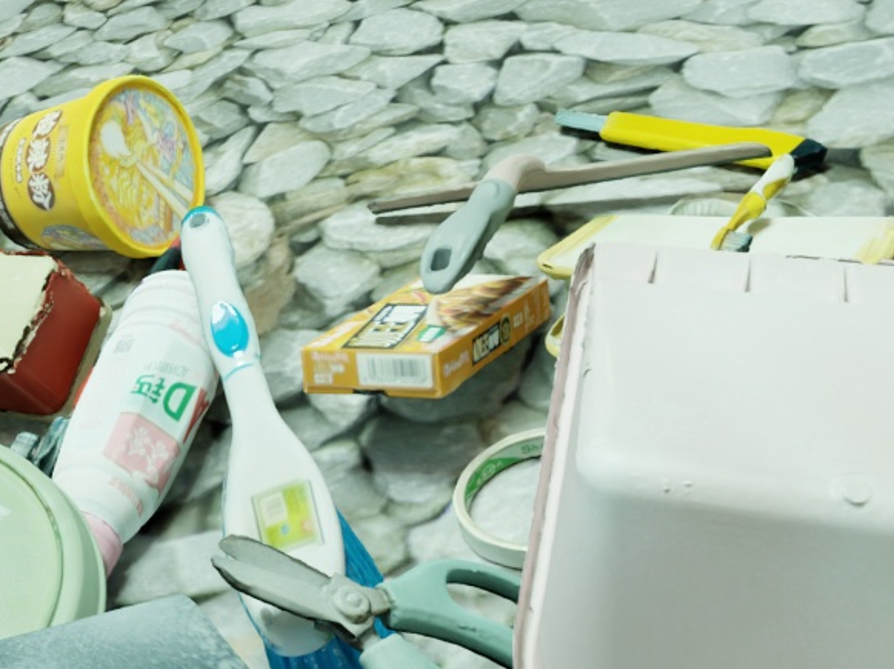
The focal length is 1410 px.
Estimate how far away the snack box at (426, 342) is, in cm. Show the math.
Endpoints: (301, 352), (550, 317)
True span ~ 13.0 cm
Span in pixels = sqrt((550 - 301)**2 + (352 - 317)**2) = 251 px
Depth = focal length * true span / span in pixels = 1410 * 13.0 / 251 = 73.0 cm
